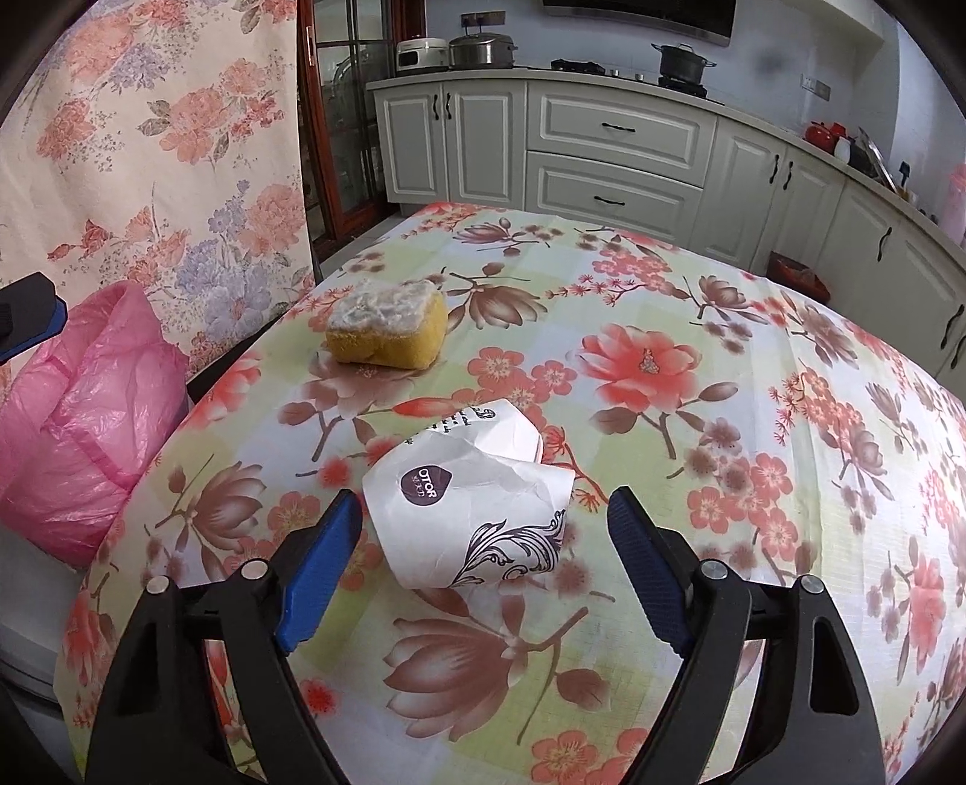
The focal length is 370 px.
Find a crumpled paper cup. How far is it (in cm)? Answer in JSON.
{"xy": [477, 490], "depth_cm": 10.9}
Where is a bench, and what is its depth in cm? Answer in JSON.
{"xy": [754, 483], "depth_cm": 15.1}
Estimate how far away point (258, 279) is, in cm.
49.5
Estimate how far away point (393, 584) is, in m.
0.133
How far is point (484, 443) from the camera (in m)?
0.122
